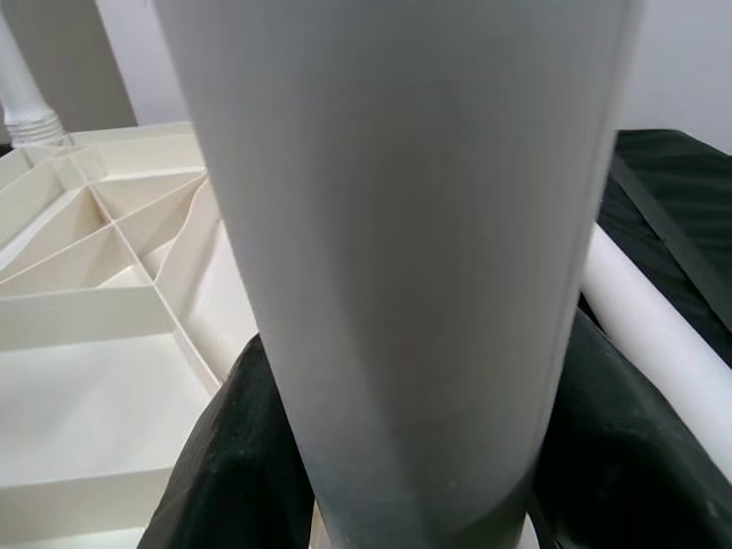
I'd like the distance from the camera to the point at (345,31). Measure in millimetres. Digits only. 38
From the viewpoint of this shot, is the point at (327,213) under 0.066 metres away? Yes.
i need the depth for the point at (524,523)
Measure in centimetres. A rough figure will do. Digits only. 7
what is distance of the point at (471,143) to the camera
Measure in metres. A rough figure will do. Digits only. 0.04
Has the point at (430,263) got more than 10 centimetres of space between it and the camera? No.
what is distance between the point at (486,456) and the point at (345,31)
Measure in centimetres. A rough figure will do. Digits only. 5
